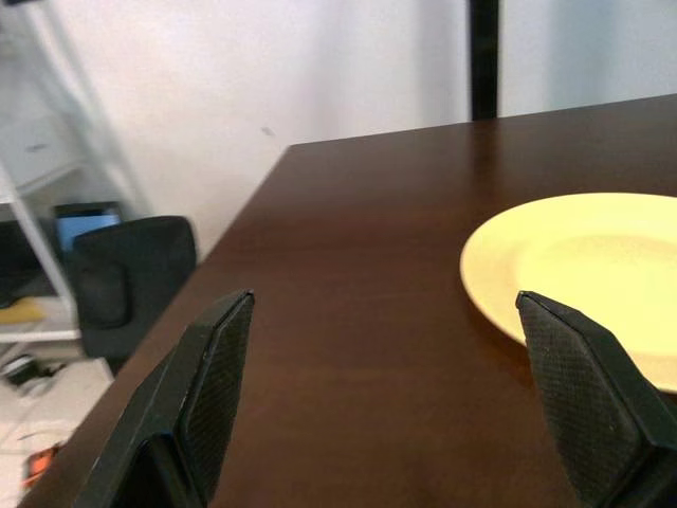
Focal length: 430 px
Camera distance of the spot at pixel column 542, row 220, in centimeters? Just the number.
33.7

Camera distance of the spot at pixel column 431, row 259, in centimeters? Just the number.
33.7

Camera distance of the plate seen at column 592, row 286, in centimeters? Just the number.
27.1

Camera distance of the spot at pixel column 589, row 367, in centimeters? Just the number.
7.8

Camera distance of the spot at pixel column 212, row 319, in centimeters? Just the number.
9.0

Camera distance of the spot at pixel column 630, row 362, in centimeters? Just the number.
7.7

